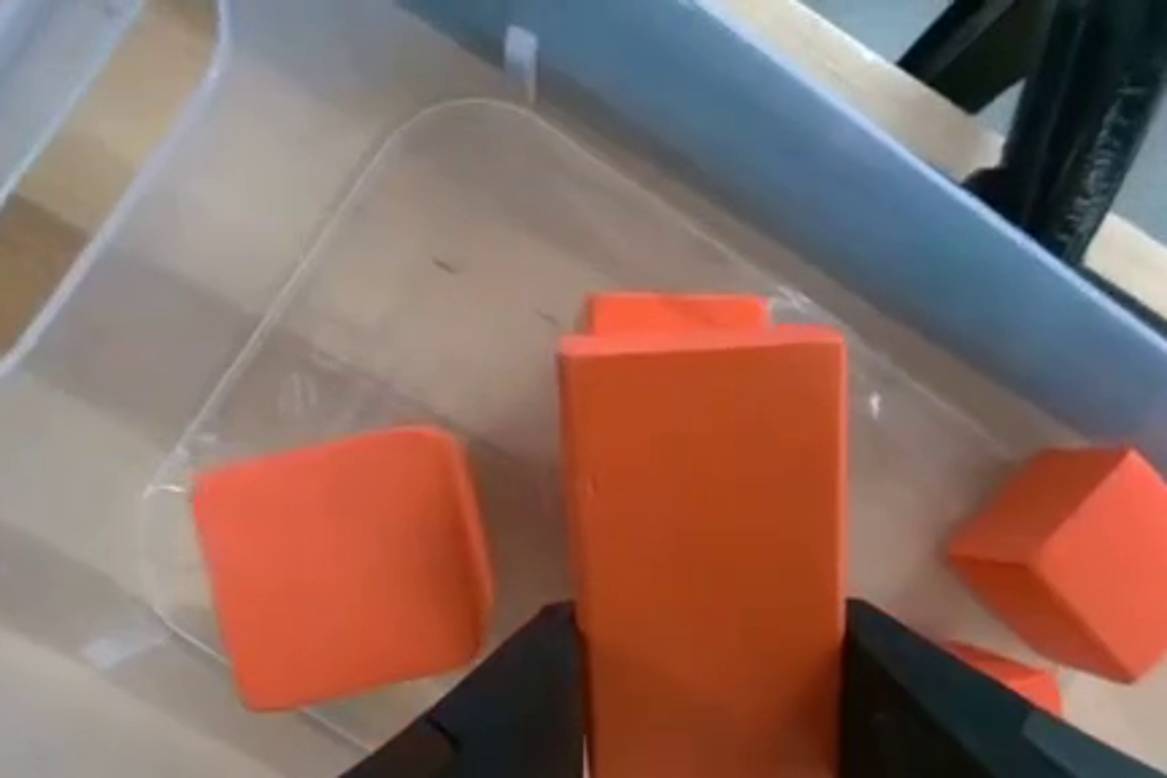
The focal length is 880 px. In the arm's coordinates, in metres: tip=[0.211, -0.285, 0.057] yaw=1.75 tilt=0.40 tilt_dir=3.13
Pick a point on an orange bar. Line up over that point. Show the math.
Orange bar: pixel (706, 552)
Where the gripper would land: (707, 635)
Offset right in the image ≈ -0.003 m
Offset up in the image ≈ 0.011 m
Image right, in the arm's axes = (cos(yaw), sin(yaw)) = (cos(1.75), sin(1.75)) = (-0.178, 0.984)
Image up, in the arm's axes = (-sin(yaw), cos(yaw)) = (-0.984, -0.178)
Move = offset right · image right + offset up · image up = -0.003 · (-0.178, 0.984) + 0.011 · (-0.984, -0.178) = (-0.010, -0.005) m
Goal = tip + move = (0.211, -0.285) + (-0.010, -0.005) = (0.201, -0.290) m
Distance to move = √((-0.010)² + (-0.005)²) = 0.011 m
Lined up already (within 0.02 m)? 0.011 < 0.02, so yes
